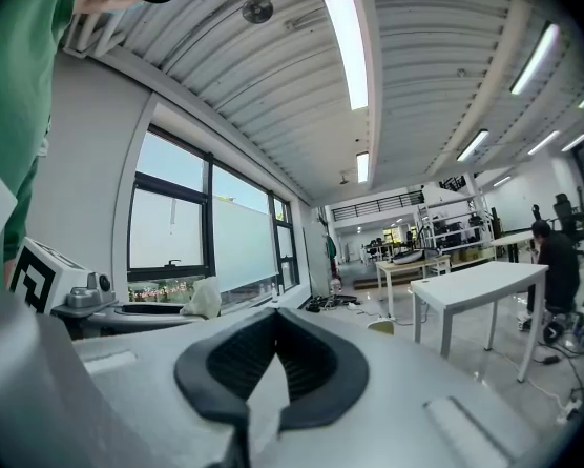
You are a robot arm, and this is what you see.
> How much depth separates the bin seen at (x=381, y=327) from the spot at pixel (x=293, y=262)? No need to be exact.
3.1 meters
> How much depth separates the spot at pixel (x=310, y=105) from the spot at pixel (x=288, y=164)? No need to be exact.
1.3 meters
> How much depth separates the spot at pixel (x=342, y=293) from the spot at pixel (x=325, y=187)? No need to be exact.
0.6 meters
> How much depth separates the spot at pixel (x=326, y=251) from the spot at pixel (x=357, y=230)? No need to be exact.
1.6 meters
